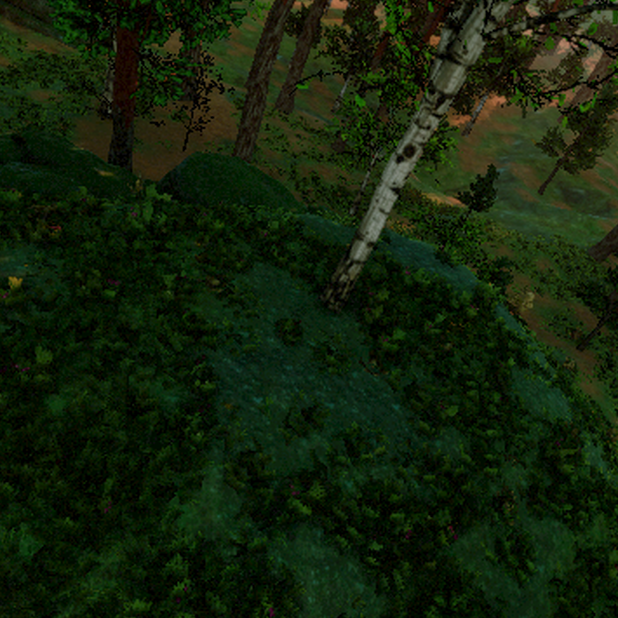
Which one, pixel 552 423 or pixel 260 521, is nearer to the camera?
pixel 260 521

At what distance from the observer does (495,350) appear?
1204 cm

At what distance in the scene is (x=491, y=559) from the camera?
30.2ft

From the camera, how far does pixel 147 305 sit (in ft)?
29.2

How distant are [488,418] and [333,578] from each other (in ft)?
14.6

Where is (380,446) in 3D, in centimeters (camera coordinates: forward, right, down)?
(898, 115, 221)

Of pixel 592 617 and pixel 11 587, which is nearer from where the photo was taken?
pixel 11 587

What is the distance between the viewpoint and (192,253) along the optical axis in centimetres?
1024

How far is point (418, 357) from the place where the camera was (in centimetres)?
1069

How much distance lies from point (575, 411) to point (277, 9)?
19.4 meters

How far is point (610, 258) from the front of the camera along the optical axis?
109 ft

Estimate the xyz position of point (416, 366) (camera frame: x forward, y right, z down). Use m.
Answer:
(10.51, 2.03, 1.08)

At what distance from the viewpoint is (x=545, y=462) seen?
10.9 metres

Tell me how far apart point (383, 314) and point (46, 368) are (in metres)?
6.27

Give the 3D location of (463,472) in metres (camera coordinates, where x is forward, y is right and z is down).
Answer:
(9.49, 2.63, 2.78)

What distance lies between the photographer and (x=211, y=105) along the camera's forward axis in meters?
33.8

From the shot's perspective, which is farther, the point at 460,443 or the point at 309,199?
the point at 309,199

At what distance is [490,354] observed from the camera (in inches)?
464

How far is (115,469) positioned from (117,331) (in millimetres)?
2312

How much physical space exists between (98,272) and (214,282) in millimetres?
2000

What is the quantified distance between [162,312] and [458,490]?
18.8ft

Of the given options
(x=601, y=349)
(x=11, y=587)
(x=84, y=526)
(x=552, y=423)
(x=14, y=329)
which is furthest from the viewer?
(x=601, y=349)

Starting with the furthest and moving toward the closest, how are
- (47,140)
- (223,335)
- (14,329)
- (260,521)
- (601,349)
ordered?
(601,349) → (47,140) → (223,335) → (14,329) → (260,521)
